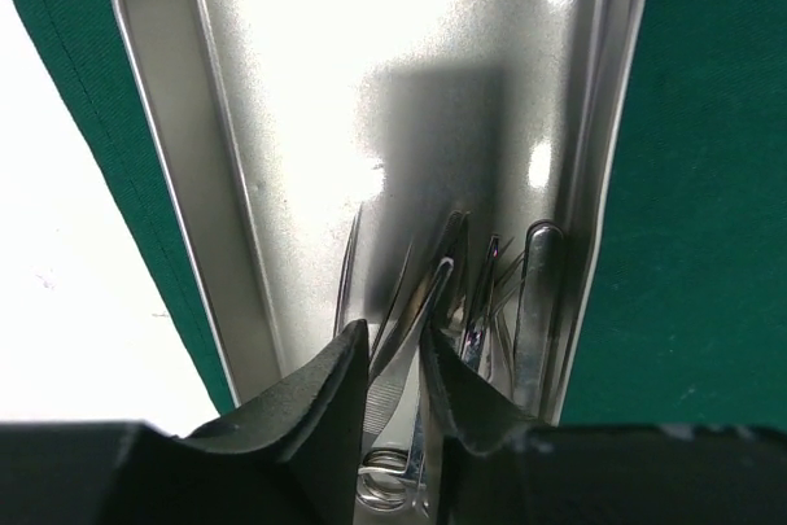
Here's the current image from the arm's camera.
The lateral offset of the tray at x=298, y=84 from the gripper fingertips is 22 mm to the left.
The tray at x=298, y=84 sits 119 mm from the camera.
